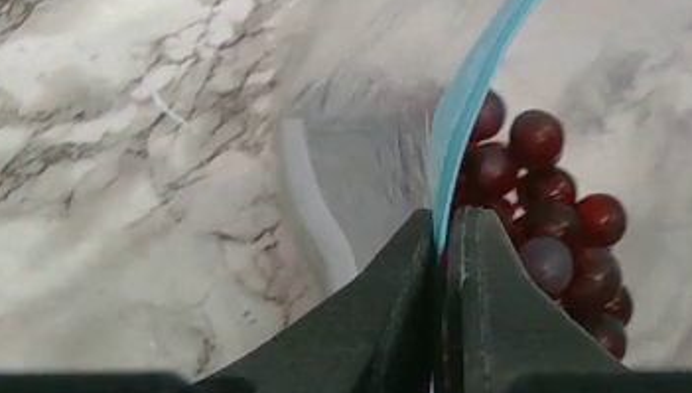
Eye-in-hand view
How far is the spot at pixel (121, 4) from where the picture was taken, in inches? 15.5 inches
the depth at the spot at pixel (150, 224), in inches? 14.9 inches
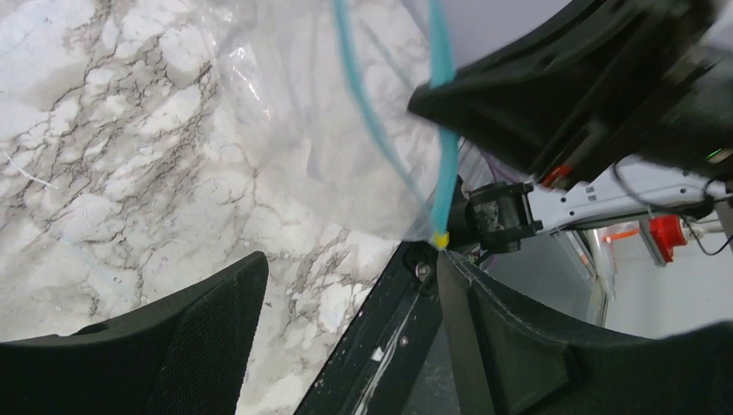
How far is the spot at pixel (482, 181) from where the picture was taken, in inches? 26.2 inches
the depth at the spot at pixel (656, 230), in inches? 47.4 inches
